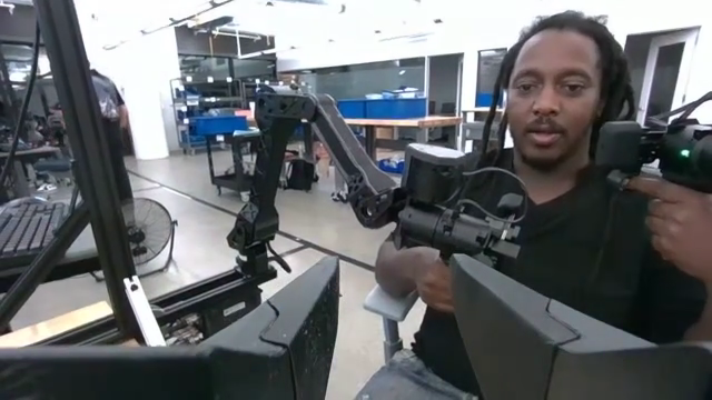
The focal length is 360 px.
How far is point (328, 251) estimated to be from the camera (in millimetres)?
2921

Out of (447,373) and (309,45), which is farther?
(309,45)

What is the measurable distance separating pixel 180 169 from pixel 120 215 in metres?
5.67

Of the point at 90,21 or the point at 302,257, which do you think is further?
the point at 90,21

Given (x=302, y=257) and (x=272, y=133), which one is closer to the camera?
(x=272, y=133)

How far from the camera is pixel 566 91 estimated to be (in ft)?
1.75

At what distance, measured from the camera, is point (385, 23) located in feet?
17.40

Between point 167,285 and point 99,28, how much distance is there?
5.00 metres

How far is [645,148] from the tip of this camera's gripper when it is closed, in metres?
0.39

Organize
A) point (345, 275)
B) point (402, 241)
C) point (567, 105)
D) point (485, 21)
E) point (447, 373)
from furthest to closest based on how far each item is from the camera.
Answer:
point (485, 21) → point (345, 275) → point (447, 373) → point (567, 105) → point (402, 241)

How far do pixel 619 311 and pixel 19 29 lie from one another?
6608 millimetres

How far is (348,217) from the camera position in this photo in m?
3.75

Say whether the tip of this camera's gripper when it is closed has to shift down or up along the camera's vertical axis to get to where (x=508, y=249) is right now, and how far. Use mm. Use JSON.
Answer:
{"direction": "down", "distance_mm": 34}

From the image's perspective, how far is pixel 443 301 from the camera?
19.28 inches

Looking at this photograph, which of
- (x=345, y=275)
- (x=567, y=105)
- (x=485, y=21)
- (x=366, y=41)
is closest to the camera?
(x=567, y=105)

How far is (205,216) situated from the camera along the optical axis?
3.84 metres

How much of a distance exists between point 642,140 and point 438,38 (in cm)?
534.8

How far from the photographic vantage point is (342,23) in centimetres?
548.6

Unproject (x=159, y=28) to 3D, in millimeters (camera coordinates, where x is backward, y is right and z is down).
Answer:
(-5234, -2923, -2573)

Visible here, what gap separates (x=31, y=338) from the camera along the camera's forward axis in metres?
0.56

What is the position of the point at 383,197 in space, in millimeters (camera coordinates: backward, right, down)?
(-485, 33, -8)

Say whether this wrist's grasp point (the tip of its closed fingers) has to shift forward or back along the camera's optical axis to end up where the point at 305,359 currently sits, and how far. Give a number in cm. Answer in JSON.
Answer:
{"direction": "back", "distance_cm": 4.1}

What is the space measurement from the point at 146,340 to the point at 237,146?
385.5cm

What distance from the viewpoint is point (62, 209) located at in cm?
96.7

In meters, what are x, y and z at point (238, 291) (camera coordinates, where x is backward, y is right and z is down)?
(-0.708, -0.237, 0.174)

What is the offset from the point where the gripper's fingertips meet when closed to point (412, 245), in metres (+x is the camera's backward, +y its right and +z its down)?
(-0.381, 0.062, 0.037)

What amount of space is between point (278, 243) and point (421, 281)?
270.1 centimetres
